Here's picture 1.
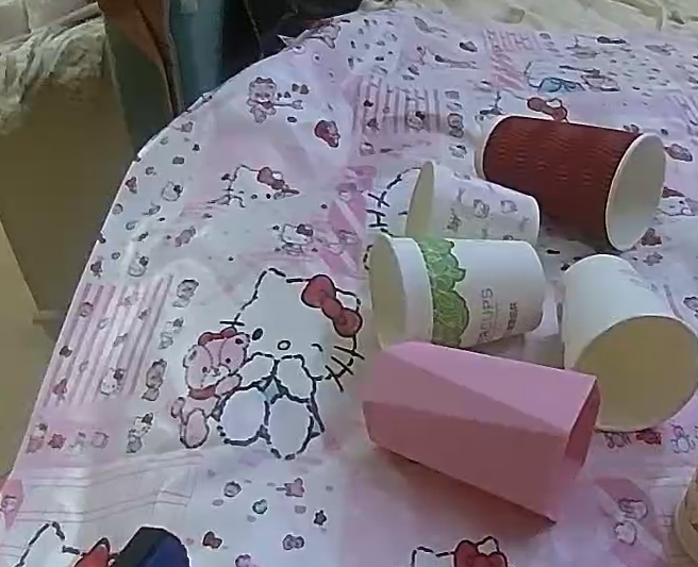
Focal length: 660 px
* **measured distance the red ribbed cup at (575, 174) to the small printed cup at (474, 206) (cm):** 9.0
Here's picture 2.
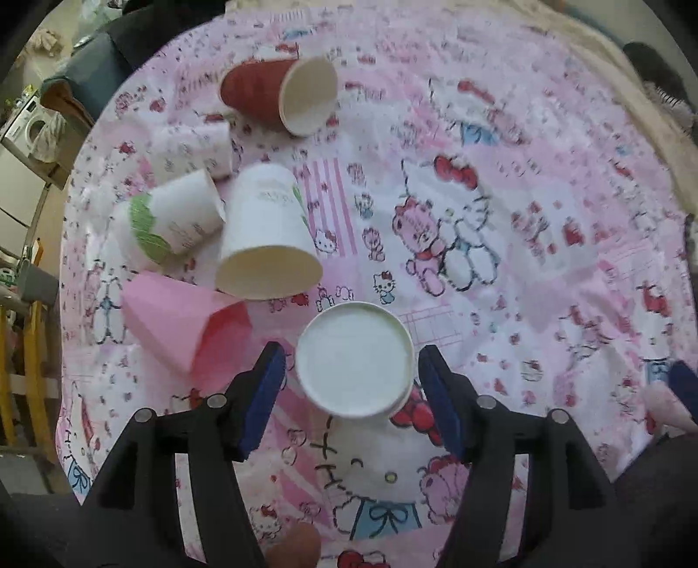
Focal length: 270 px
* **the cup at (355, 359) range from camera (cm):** 11.4
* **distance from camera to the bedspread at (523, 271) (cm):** 19.9
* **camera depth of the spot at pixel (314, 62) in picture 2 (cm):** 18.5
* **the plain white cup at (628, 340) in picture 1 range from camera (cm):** 28.0
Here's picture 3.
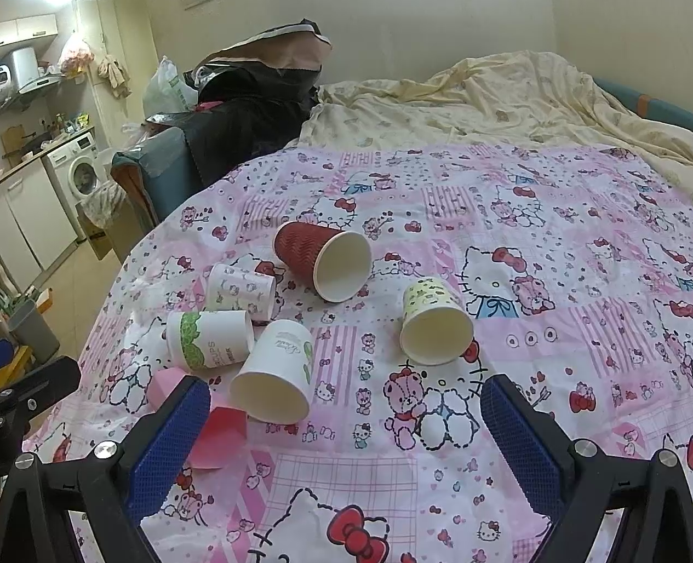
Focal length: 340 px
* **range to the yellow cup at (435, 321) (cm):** 29.9
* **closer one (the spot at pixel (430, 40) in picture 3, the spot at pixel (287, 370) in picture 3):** spot at pixel (287, 370) in picture 3
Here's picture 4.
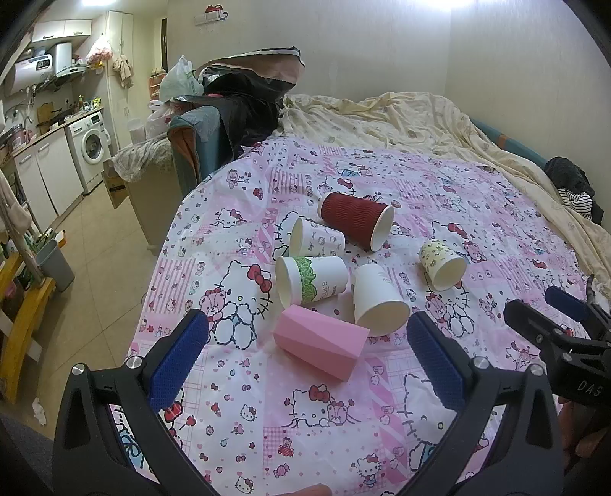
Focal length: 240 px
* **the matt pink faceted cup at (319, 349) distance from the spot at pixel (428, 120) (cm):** 152.9
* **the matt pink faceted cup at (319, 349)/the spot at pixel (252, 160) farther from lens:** spot at pixel (252, 160)
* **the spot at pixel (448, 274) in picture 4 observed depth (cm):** 33.4
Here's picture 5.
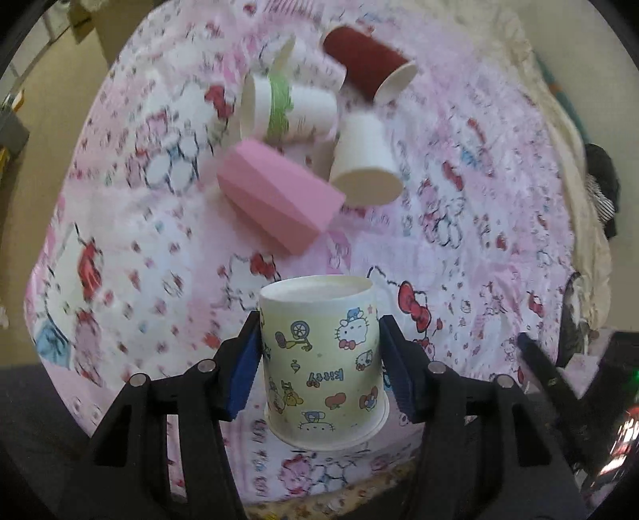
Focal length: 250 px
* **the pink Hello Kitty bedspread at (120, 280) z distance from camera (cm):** 15.0
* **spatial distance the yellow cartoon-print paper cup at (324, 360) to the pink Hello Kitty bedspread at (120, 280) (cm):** 17.8
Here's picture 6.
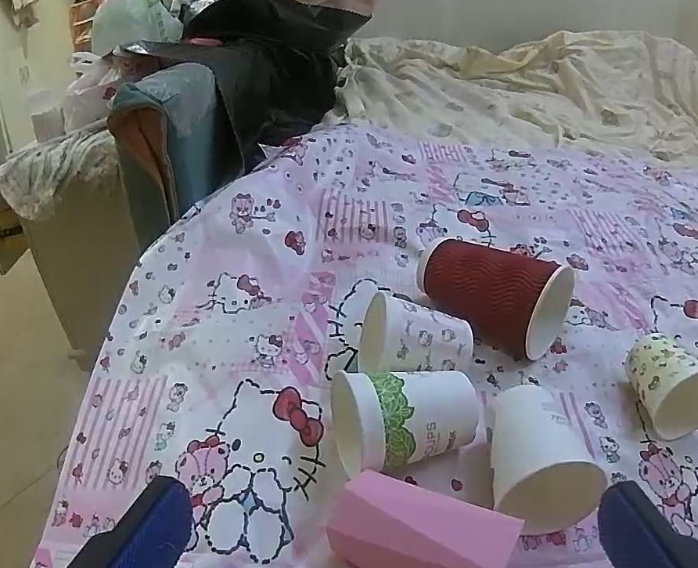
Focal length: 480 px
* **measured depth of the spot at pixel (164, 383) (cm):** 35.8
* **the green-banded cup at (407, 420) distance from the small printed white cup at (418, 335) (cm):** 7.6
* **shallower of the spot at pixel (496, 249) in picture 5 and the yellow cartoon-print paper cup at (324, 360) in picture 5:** yellow cartoon-print paper cup at (324, 360) in picture 5
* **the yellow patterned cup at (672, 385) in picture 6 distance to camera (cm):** 29.2
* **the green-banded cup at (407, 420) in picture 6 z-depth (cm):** 27.1
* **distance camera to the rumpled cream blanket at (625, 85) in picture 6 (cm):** 122.3
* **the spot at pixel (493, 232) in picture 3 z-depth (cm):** 46.7
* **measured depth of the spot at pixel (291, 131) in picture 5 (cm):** 20.0
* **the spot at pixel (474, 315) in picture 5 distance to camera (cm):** 28.3
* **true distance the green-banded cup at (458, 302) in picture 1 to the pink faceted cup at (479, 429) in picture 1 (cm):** 8.3
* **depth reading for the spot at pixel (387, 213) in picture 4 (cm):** 38.4
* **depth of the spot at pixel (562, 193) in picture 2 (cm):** 21.4
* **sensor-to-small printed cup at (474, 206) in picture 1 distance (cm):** 38.2
